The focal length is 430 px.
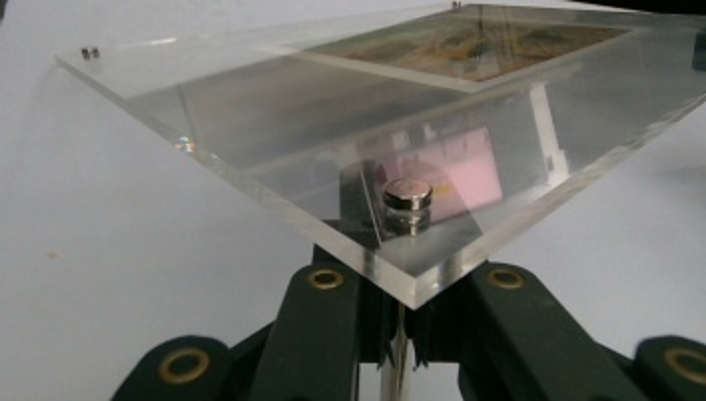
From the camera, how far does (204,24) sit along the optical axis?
0.28 metres

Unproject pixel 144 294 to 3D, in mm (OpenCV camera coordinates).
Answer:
(-74, 33, 153)

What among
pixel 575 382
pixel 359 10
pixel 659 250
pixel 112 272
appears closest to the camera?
pixel 575 382

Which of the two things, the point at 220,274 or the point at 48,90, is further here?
the point at 48,90

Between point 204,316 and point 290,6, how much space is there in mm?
259

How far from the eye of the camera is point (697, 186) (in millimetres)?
297

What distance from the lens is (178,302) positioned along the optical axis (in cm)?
15.4

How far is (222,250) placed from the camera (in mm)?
172

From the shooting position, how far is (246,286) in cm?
16.4

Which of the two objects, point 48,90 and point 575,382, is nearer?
point 575,382

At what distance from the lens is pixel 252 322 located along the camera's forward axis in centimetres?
15.6

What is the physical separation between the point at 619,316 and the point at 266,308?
16.0cm

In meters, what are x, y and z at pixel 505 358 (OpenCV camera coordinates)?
(0.021, 0.022, 0.061)

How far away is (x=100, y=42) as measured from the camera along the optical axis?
0.24m

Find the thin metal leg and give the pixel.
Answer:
(391,388)

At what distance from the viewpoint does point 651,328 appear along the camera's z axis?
0.20 metres

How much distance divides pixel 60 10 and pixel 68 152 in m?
0.13

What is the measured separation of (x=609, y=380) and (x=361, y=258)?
1.49 inches
